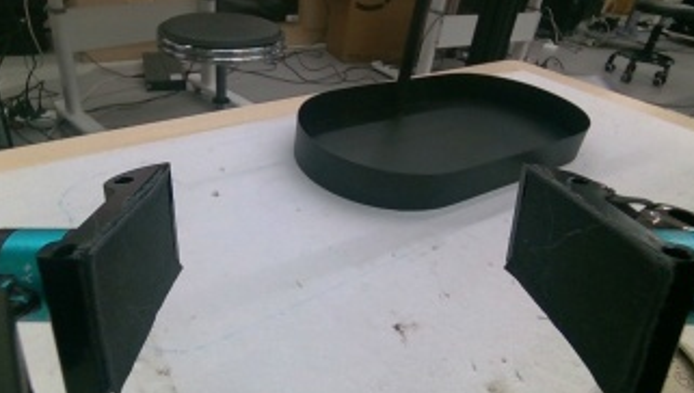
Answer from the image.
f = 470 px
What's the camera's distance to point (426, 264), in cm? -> 29.0cm
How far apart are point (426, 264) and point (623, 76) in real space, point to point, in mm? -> 3520mm
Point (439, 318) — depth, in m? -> 0.254m
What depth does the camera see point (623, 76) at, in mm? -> 3226mm
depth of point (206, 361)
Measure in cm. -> 21.0cm
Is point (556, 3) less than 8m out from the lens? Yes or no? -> yes
